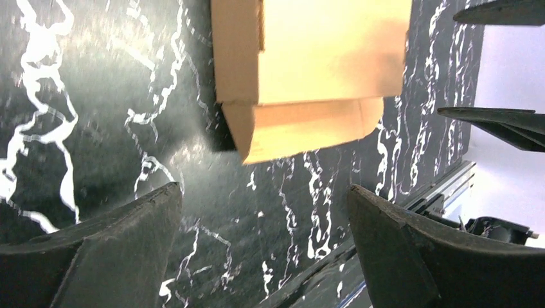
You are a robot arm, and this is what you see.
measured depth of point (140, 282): 4.1 inches
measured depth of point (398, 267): 3.6 inches
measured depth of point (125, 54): 6.4 inches
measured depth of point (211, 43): 7.7 inches
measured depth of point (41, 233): 6.1 inches
